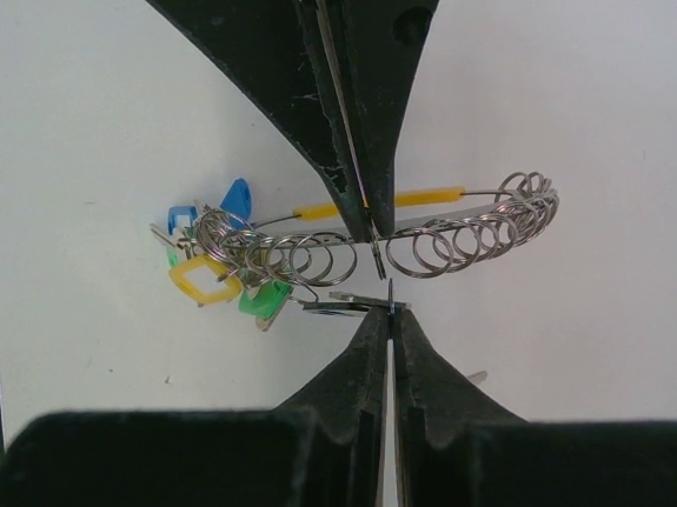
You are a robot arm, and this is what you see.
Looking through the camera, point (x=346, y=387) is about 8.8 centimetres away.
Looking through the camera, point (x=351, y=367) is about 9.8 centimetres away.
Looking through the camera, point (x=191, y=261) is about 26.3 centimetres away.
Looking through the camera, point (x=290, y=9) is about 8.4 centimetres away.
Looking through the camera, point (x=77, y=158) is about 24.9 centimetres away.
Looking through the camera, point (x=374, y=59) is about 9.6 centimetres away.
